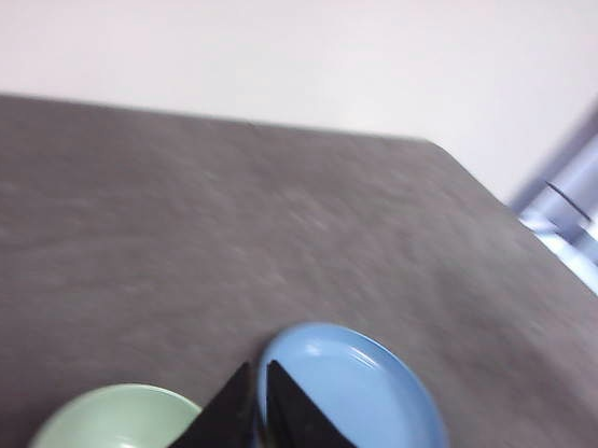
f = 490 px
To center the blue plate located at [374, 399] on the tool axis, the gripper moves 118 millimeters to the right and 249 millimeters down.
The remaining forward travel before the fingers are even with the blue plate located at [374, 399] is 329 millimeters.
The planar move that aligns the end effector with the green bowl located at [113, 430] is 116 millimeters to the left and 187 millimeters down.
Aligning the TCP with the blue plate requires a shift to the right.
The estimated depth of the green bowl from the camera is 382 millimeters.
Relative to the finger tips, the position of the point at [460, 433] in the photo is lower.
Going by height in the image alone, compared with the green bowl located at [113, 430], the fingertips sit higher.
